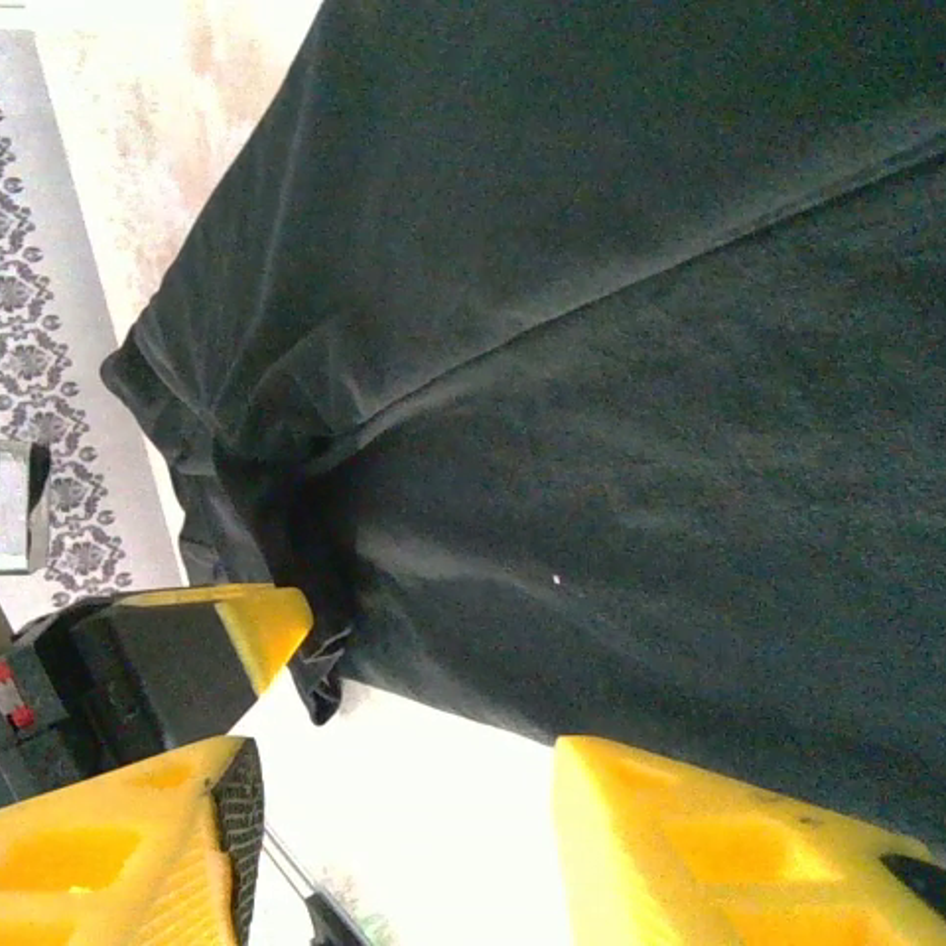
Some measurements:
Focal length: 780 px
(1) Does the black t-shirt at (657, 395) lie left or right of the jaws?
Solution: Right.
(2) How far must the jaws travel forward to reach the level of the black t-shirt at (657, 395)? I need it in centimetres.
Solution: Approximately 9.1cm.
